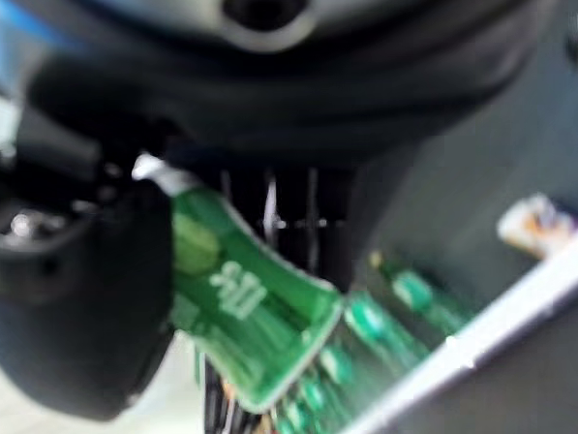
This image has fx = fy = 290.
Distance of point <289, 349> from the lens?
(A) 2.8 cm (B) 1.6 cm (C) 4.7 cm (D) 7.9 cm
D
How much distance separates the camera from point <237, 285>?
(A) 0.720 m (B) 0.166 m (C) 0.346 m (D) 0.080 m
D
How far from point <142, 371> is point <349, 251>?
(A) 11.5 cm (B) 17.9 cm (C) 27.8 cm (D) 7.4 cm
D
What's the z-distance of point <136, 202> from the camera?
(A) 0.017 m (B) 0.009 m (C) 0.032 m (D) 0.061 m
D
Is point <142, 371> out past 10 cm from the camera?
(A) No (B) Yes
A
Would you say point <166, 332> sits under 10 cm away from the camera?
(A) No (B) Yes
B
